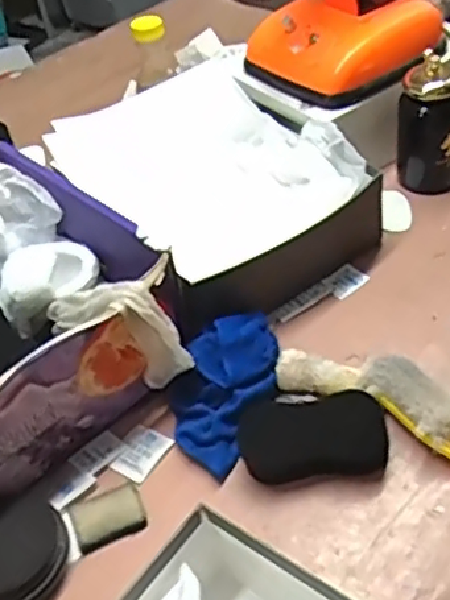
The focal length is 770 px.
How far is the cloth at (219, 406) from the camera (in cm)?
71.7
